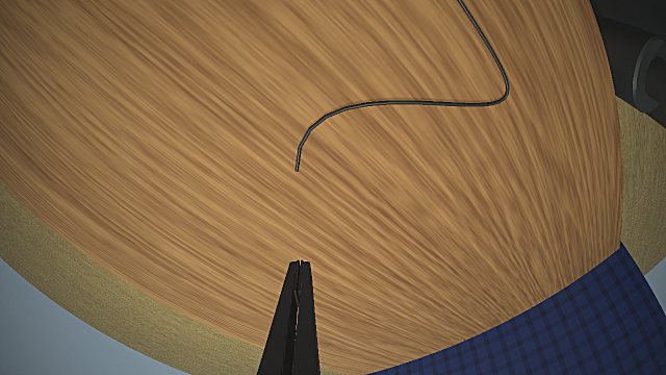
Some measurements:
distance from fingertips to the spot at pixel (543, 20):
247 mm.
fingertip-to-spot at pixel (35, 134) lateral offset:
Left: 343 mm.
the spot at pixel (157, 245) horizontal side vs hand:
Left.
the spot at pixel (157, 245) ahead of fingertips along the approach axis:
138 mm.
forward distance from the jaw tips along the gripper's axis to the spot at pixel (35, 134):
134 mm.
